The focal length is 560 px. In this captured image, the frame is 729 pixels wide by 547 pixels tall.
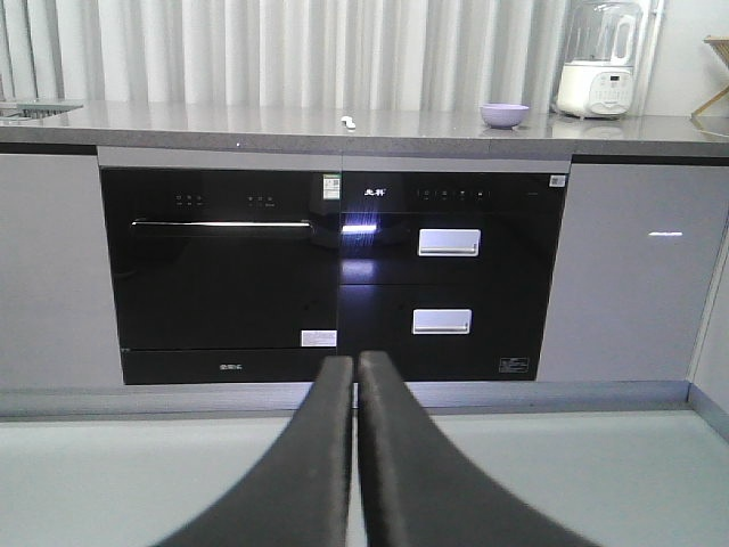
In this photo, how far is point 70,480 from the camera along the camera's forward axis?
4.547 feet

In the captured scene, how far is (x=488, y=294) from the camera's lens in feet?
5.112

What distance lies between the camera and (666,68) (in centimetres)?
198.2

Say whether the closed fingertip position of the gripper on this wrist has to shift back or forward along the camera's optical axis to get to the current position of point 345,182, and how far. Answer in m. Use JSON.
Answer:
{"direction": "forward", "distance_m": 1.297}

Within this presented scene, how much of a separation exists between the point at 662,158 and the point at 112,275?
4.709ft

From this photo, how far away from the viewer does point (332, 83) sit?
76.81 inches

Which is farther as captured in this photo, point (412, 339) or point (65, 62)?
point (65, 62)

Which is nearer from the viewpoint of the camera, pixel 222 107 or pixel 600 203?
pixel 600 203

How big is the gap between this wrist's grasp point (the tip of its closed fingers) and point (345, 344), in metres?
1.480

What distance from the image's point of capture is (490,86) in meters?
1.971

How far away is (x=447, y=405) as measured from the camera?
168.6cm

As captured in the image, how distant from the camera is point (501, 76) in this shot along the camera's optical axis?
6.559ft

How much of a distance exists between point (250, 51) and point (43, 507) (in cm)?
146.1

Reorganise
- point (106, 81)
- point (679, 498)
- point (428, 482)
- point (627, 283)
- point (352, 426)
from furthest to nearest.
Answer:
point (106, 81)
point (627, 283)
point (679, 498)
point (352, 426)
point (428, 482)

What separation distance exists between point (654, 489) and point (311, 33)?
1.651 metres

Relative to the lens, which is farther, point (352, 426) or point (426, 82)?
point (426, 82)

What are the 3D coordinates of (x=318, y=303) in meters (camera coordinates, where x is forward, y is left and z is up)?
(1.528, 0.094, -0.149)

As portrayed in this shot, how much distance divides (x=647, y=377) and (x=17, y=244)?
5.821ft

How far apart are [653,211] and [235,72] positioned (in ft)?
4.463

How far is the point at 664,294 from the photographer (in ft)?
5.218

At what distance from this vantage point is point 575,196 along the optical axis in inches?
57.70

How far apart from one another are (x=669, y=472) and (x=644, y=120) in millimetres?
1077

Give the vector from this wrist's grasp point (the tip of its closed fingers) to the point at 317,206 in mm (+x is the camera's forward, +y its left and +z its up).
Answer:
(1313, 92, 137)

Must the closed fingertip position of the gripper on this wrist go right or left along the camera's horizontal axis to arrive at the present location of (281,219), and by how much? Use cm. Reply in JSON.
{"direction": "left", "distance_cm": 18.2}

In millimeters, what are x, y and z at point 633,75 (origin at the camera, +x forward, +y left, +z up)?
(1801, -888, 549)

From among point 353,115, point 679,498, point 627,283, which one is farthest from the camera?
point 353,115

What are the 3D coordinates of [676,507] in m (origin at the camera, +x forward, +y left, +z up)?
(1.357, -0.772, -0.620)
